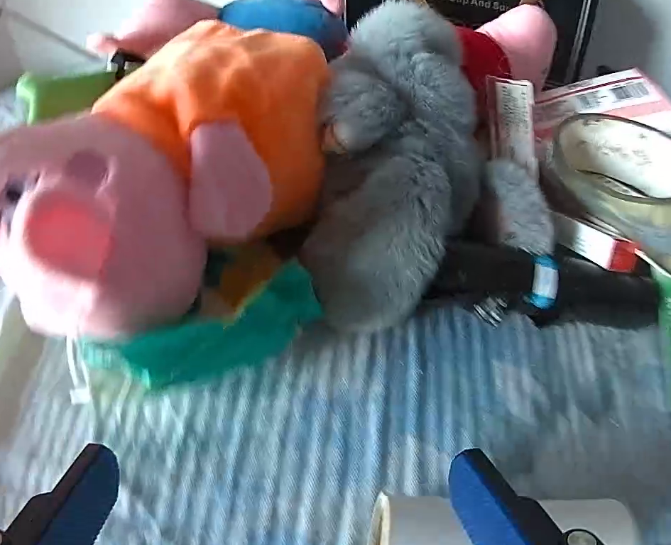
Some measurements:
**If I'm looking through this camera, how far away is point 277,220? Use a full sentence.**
The camera depth at point 277,220 is 19.3 cm.

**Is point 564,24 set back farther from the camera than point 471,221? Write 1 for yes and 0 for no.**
1

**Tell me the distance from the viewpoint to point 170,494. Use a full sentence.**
Point 170,494 has a depth from the camera of 15.6 cm.

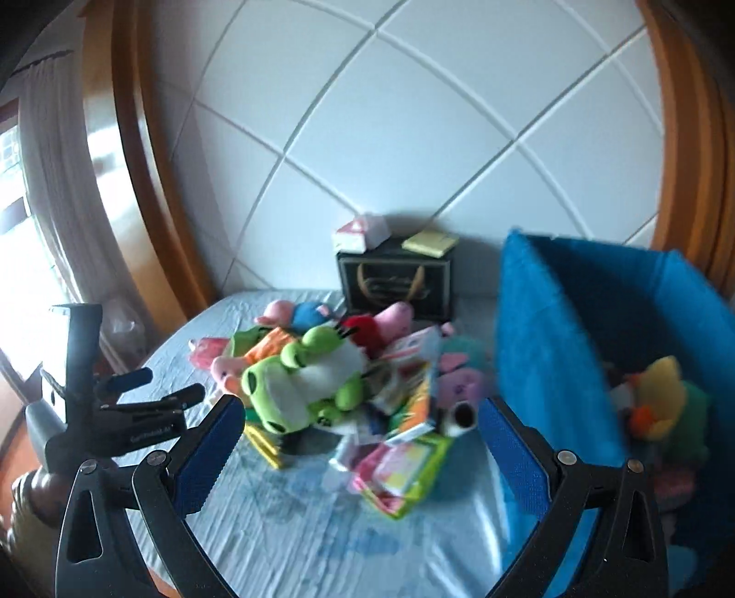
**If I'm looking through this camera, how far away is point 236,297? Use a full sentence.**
The camera depth at point 236,297 is 95.0 cm.

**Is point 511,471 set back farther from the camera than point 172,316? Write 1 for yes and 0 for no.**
0

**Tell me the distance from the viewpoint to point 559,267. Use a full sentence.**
Point 559,267 has a depth from the camera of 39.3 cm.

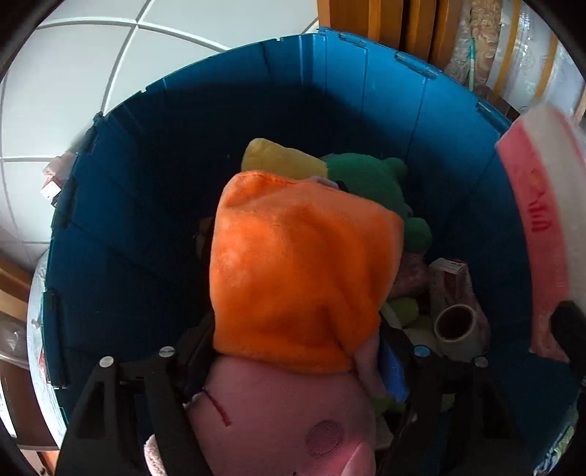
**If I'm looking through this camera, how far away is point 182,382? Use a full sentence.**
The camera depth at point 182,382 is 6.2 cm.

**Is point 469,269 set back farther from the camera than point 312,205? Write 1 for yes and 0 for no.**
1

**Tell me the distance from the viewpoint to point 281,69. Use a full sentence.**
Point 281,69 has a depth from the camera of 29.9 cm.

